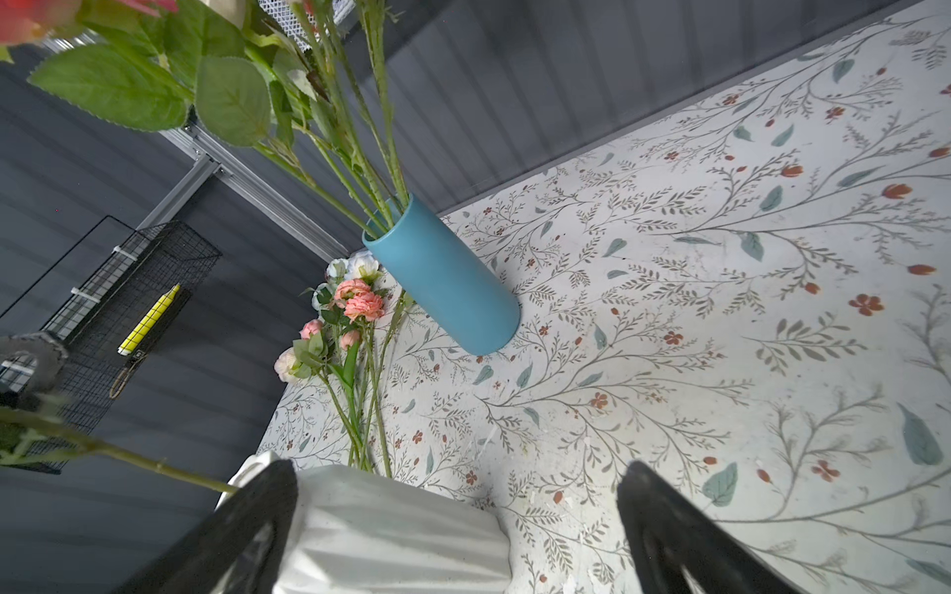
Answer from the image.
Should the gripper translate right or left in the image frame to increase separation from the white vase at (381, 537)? right
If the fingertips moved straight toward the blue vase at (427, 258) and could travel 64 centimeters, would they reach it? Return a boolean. True
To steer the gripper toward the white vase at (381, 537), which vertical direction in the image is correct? down
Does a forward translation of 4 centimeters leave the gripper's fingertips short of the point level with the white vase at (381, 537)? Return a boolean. True
